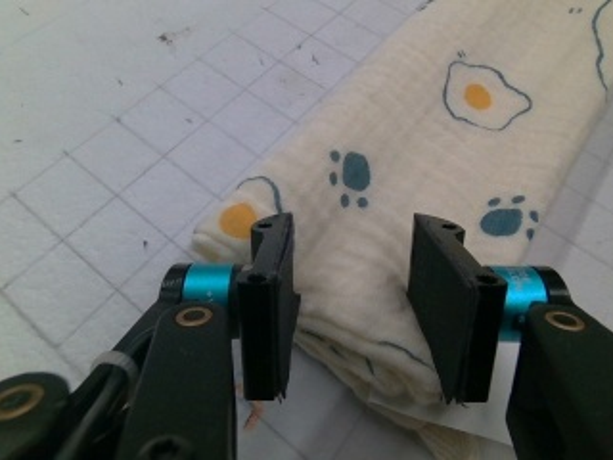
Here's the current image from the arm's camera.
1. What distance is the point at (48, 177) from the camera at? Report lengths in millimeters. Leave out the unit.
131
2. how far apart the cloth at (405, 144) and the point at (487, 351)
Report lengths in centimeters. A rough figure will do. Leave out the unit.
7
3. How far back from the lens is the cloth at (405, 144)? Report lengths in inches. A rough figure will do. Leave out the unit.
5
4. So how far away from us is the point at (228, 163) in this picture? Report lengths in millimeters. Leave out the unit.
137
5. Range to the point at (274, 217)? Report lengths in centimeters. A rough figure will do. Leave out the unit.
9
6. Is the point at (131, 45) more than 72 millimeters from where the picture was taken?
yes
